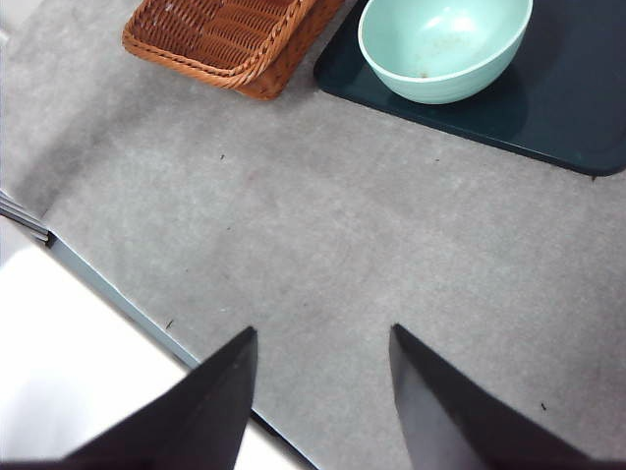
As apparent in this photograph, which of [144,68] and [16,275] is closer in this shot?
[16,275]

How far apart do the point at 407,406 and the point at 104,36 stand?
0.62 meters

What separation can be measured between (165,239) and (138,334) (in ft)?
0.28

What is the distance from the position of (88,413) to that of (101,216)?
0.18m

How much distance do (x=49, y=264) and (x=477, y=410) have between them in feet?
1.52

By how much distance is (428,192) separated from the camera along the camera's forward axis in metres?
0.33

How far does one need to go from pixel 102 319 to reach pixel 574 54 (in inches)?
17.10

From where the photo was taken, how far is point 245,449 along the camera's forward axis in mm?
305

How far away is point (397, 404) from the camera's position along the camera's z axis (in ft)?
0.37

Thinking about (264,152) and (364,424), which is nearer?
(364,424)

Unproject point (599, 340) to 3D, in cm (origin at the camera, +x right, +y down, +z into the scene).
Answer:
(16.6, 6.1, 25.4)

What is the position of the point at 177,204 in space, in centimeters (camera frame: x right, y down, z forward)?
(-12.6, -2.9, 41.5)

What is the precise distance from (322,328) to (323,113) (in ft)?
0.63

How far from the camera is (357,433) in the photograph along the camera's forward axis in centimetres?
28.3

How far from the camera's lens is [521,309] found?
0.905ft

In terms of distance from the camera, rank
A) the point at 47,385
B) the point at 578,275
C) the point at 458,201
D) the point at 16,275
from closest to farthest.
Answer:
1. the point at 578,275
2. the point at 458,201
3. the point at 47,385
4. the point at 16,275

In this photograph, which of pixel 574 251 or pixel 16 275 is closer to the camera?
pixel 574 251

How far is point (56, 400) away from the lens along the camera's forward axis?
37.4 centimetres

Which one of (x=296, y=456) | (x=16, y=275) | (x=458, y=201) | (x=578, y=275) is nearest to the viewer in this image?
(x=578, y=275)

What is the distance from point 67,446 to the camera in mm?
353

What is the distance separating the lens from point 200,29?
0.49 m

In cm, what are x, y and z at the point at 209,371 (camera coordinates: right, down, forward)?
(-2.2, 2.9, 9.5)

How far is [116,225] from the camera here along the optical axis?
432 millimetres
